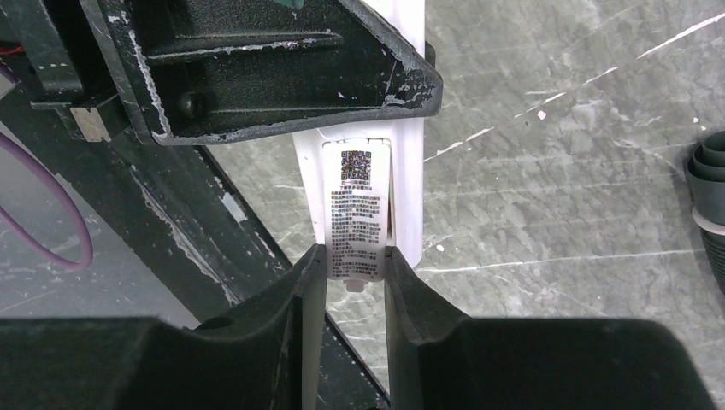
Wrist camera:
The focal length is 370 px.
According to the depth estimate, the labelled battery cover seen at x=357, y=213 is 13.9 cm from the camera.
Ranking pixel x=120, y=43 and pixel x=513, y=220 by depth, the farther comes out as pixel x=513, y=220.
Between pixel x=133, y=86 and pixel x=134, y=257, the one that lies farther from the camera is pixel x=134, y=257.
